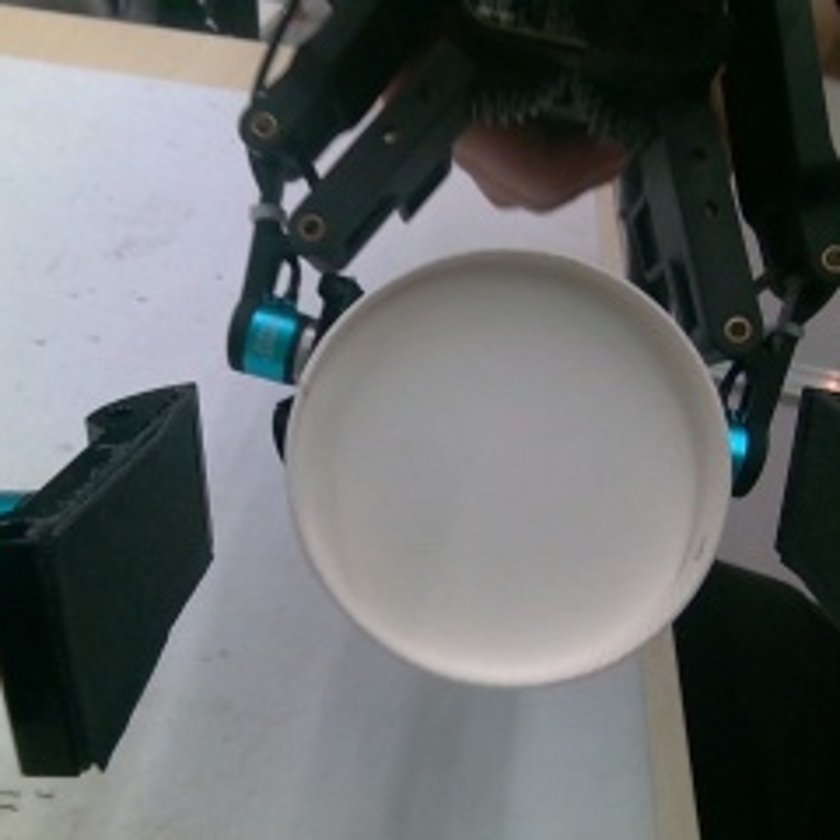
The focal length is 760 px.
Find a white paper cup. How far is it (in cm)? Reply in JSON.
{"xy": [512, 449], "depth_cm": 9.0}
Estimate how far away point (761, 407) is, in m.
0.145
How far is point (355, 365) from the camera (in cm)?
9.2
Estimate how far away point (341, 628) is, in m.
0.223
